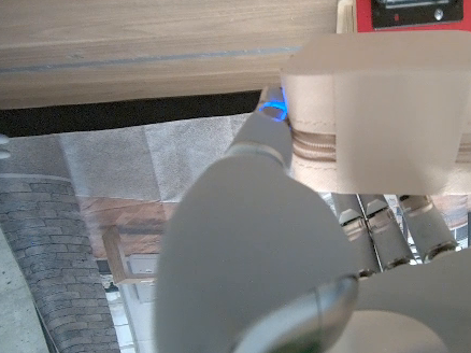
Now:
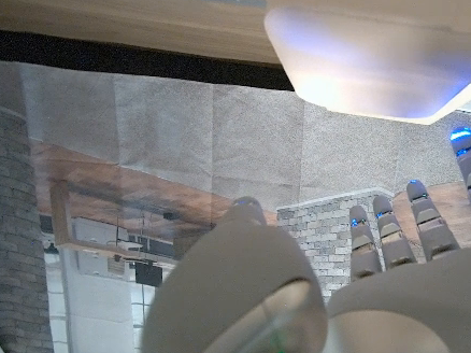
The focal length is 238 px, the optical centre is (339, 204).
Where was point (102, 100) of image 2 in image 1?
[137, 149]
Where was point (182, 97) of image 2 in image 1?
[205, 132]
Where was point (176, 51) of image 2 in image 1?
[192, 94]
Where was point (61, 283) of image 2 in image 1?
[125, 315]
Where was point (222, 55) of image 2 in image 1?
[232, 89]
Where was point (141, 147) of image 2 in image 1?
[177, 182]
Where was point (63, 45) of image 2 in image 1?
[91, 110]
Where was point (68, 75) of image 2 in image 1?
[103, 135]
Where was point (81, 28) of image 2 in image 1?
[111, 93]
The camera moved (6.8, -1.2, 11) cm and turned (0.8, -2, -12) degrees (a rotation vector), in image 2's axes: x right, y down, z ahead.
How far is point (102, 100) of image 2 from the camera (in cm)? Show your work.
Same point in image 1: (137, 149)
Lens distortion: small, but non-square pixels can throw off triangulation
Depth by eye ≈ 56.3 cm
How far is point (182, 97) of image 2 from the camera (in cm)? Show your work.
Same point in image 1: (205, 132)
Lens distortion: small, but non-square pixels can throw off triangulation
Depth by eye ≈ 55.5 cm
